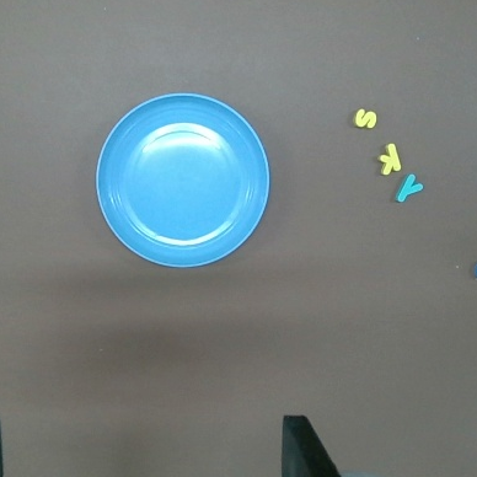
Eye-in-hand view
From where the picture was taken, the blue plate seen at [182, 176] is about 55.9 cm away.
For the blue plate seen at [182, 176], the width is 19.5 cm.
